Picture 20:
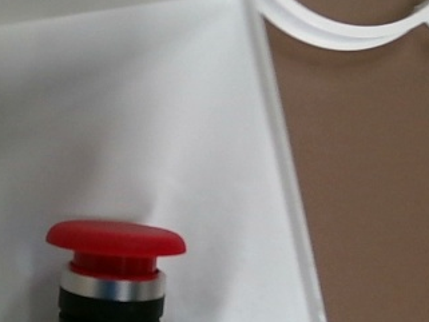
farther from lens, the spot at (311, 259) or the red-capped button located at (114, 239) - the spot at (311, 259)
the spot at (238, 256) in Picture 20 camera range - 18.3 cm
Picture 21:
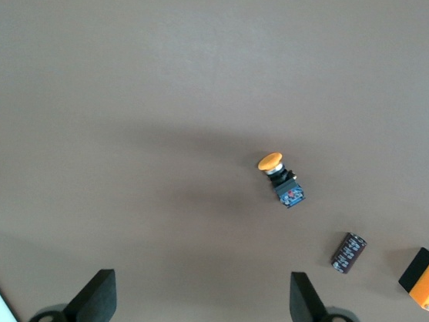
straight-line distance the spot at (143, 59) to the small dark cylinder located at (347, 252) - 42.6 cm
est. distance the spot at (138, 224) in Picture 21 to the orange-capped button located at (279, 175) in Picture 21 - 23.6 cm
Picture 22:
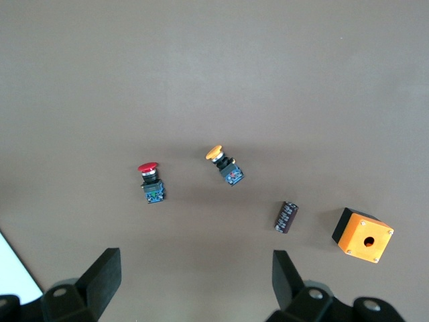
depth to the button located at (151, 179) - 51.9 cm
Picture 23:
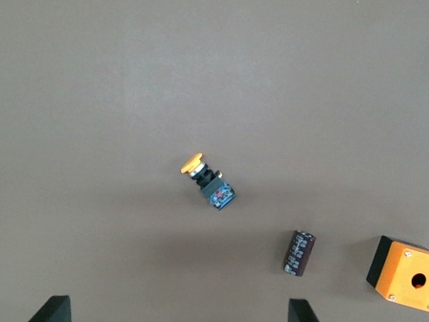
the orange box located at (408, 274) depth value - 50.0 cm
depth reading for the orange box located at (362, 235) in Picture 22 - 50.0 cm
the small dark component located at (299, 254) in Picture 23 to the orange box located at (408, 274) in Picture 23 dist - 14.6 cm
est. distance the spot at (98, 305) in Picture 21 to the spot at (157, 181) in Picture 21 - 33.7 cm
